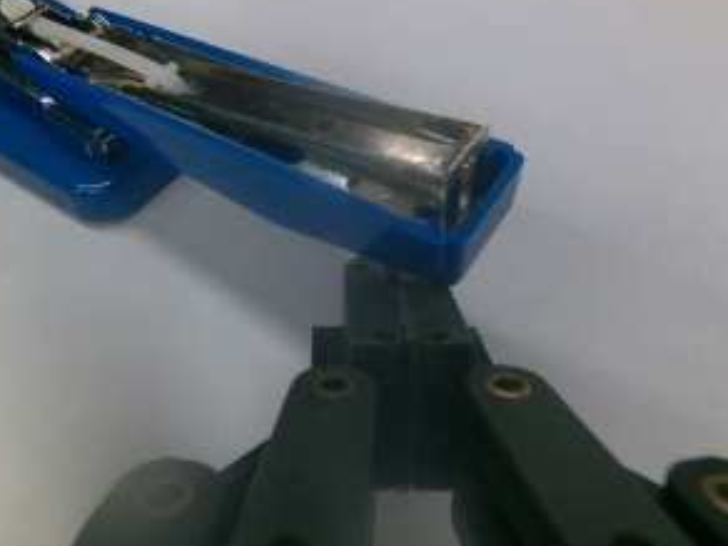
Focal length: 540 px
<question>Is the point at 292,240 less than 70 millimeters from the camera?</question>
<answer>No.</answer>
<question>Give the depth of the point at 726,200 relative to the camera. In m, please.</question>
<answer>Approx. 0.15 meters.</answer>
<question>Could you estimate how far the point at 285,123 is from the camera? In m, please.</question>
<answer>Approx. 0.09 meters.</answer>
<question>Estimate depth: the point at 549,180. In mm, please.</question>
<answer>Approx. 148 millimeters.</answer>
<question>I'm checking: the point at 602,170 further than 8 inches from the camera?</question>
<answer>No.</answer>
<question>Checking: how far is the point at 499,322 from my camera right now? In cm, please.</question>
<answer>Approx. 12 centimeters.</answer>
